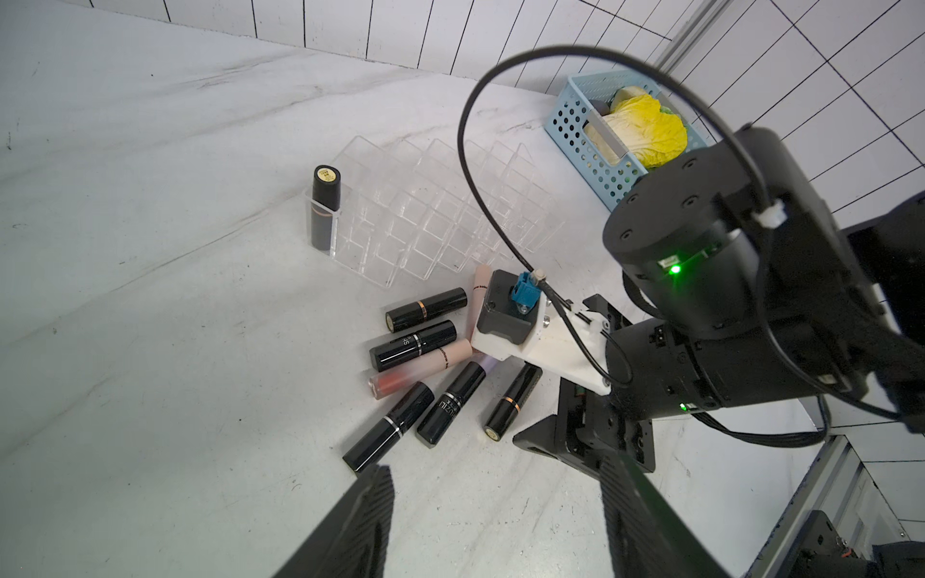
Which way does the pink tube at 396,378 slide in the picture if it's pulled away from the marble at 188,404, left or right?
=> right
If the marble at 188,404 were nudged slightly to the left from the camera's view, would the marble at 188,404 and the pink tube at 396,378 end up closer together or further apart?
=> further apart
